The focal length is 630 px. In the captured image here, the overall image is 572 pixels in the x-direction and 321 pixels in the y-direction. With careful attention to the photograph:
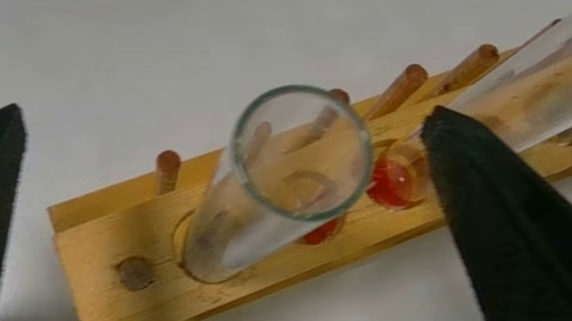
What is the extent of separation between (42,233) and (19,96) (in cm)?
6.4

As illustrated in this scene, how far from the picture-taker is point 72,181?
0.257 m

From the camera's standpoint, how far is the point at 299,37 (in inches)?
11.93

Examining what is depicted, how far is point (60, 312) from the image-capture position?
0.787ft

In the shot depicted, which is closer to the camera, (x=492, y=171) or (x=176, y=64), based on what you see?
(x=492, y=171)

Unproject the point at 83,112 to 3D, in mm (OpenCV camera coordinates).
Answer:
(-90, -22, 268)

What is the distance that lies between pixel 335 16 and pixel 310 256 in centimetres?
16.3

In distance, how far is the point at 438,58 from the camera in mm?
314

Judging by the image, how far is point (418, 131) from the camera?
0.658 ft

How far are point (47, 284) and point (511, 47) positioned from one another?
0.799ft

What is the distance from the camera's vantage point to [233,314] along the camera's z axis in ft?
0.837

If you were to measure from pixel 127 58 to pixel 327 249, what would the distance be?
0.148 metres

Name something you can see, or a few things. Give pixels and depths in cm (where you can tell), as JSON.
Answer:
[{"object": "end tube", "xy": [276, 208]}, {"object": "red liquid", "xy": [401, 179], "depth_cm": 19.3}]

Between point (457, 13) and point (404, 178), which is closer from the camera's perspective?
point (404, 178)

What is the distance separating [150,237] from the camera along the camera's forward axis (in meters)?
0.171

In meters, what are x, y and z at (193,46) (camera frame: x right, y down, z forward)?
(-0.044, -0.054, 0.290)

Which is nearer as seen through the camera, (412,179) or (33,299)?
(412,179)

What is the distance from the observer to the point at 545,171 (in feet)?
0.688
